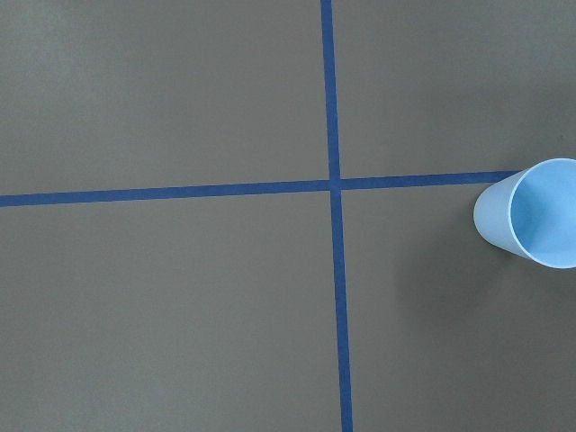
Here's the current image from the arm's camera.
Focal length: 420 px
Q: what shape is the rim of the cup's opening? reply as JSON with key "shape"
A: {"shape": "round"}
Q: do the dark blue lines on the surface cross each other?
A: Yes, they cross.
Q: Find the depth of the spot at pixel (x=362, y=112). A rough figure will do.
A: ~0.38 m
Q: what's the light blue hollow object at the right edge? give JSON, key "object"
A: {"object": "cup"}
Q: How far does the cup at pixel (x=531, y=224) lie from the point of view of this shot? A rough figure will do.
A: ~0.37 m
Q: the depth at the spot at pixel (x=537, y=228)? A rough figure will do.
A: ~0.36 m
